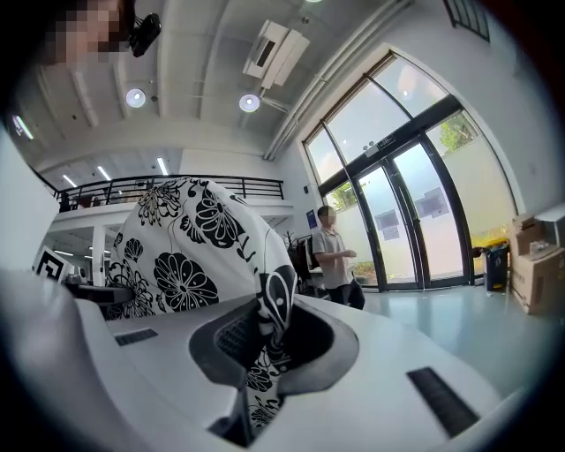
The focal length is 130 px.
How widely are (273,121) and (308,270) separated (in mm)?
4922

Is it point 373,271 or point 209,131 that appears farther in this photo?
point 209,131

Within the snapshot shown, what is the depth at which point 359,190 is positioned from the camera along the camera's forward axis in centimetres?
249.7

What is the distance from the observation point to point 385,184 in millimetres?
2023

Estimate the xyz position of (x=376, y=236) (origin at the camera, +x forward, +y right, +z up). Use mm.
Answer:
(2253, 1880, -157)

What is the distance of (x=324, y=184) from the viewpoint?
321.3 centimetres

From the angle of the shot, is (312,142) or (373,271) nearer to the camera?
(373,271)

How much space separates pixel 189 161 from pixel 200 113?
5.717ft

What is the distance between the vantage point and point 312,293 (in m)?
3.107

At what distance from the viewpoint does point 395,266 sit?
1.941 m

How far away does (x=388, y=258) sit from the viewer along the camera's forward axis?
6.730ft

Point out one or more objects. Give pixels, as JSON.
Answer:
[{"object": "fabric", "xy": [190, 257]}]

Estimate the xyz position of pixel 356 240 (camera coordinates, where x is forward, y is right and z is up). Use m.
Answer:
(2.628, 1.645, -0.269)

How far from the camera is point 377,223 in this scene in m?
2.235

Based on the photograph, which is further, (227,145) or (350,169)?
(227,145)

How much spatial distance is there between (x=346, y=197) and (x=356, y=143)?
1.226m

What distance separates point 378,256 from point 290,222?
8.533 ft

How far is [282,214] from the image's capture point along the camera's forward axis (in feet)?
12.614
